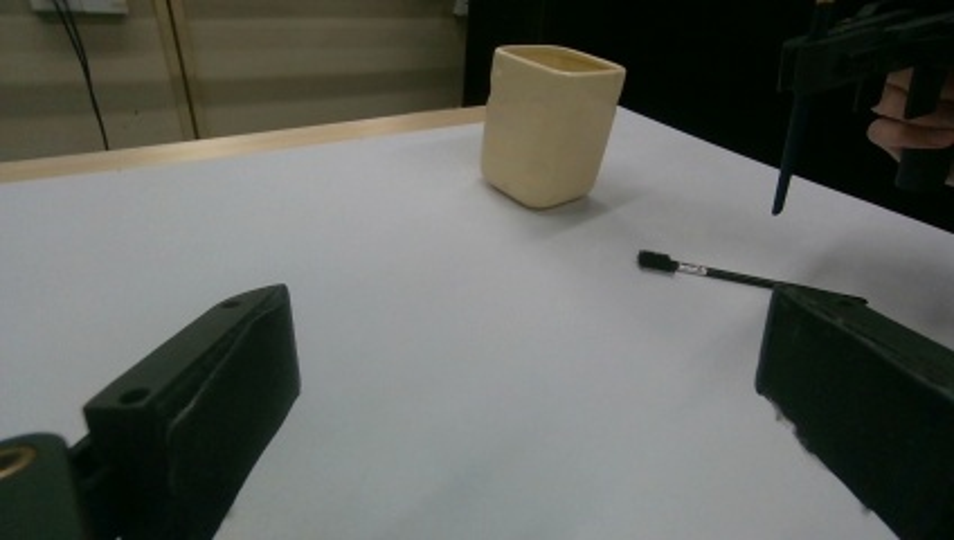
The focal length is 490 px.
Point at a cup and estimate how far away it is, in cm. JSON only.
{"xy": [554, 84], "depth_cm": 33.8}
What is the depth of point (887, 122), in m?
0.297
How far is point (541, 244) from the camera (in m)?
0.358
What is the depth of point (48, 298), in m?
0.249
